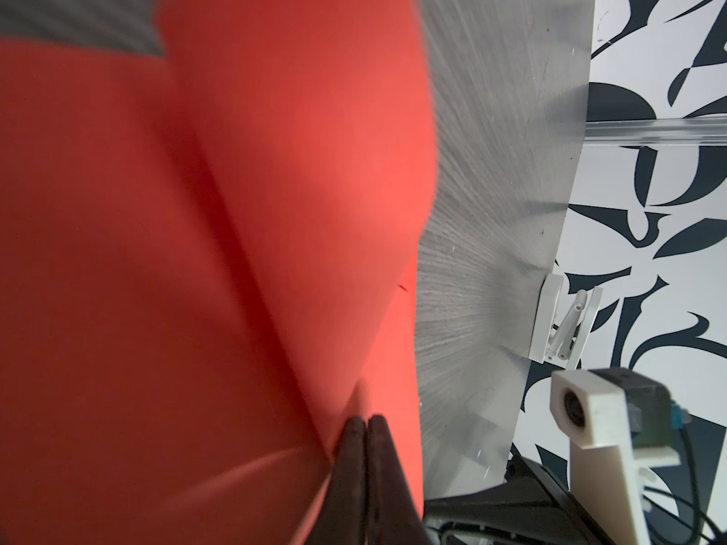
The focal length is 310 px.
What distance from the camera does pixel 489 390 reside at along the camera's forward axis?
293mm

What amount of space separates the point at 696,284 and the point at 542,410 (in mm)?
358

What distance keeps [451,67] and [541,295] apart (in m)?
0.492

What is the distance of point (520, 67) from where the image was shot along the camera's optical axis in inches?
6.44

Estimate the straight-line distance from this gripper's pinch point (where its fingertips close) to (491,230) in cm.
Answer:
14.0

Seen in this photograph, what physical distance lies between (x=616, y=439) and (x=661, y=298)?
2.032 ft

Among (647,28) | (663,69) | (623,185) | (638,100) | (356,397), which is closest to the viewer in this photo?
(356,397)

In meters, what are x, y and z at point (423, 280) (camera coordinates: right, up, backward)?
(0.024, -0.003, -0.120)

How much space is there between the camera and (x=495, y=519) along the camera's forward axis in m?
0.164

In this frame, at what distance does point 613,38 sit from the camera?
437mm

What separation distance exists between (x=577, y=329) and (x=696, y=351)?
0.827ft

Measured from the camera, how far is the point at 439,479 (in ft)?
0.679

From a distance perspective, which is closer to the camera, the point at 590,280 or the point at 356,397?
the point at 356,397

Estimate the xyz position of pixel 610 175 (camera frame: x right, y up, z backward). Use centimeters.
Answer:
(52.4, 19.2, -63.9)

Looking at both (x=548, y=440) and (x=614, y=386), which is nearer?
(x=614, y=386)

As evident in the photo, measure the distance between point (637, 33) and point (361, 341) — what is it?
61.8 centimetres

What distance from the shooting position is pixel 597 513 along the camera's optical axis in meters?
0.167

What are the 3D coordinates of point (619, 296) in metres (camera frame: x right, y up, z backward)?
(0.515, -0.044, -0.615)

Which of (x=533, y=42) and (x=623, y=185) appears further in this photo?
(x=623, y=185)

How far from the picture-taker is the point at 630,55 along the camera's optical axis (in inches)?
18.02

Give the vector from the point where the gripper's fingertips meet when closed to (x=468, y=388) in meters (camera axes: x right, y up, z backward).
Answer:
(0.076, -0.029, -0.125)

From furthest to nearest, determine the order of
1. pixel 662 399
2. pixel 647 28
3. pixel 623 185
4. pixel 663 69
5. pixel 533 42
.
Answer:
pixel 623 185 → pixel 663 69 → pixel 647 28 → pixel 533 42 → pixel 662 399

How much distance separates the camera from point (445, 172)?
11.5 centimetres

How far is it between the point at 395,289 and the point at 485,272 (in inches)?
4.69

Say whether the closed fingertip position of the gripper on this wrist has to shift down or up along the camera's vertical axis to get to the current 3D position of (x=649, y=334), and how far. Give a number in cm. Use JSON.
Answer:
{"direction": "down", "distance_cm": 6.4}

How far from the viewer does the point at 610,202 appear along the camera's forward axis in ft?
2.083
